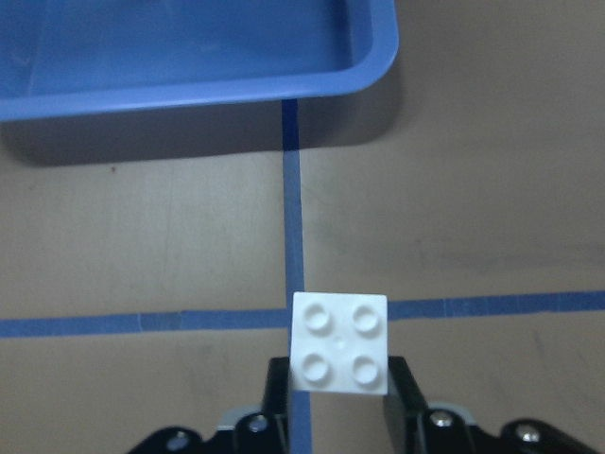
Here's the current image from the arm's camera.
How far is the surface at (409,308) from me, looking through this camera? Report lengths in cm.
I'd say 22.6 cm.
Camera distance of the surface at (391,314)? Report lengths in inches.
Maybe 8.9 in.
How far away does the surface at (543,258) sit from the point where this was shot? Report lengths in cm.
22.9 cm.
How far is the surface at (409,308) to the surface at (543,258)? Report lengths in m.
About 0.075 m.
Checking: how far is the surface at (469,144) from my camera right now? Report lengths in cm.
The depth is 25.4 cm.
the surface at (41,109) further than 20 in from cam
no
